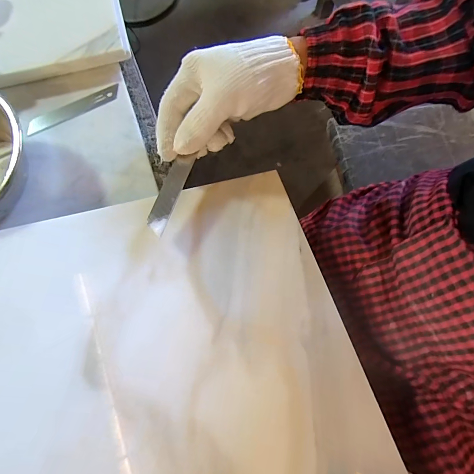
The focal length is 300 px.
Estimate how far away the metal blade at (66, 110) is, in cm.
31.6
